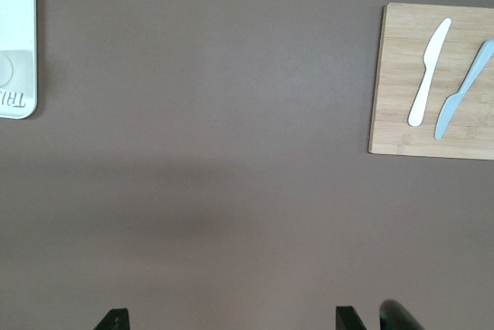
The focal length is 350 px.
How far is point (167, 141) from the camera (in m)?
0.59
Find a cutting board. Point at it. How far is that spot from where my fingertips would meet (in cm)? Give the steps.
Where the fingertips would meet: at (232, 312), depth ≈ 16.4 cm
Cutting board: at (483, 131), depth ≈ 58.6 cm
Forward = object depth - fingertip depth = 58.6 - 16.4 = 42.2 cm
Right of the fingertips ≈ 39.6 cm
Down from the fingertips ≈ -15.0 cm
Total distance = √(forward² + right² + down²) = √(42.2² + 39.6² + (-15.0)²) = 59.8 cm
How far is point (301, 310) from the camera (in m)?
0.66
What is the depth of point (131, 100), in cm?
58.1
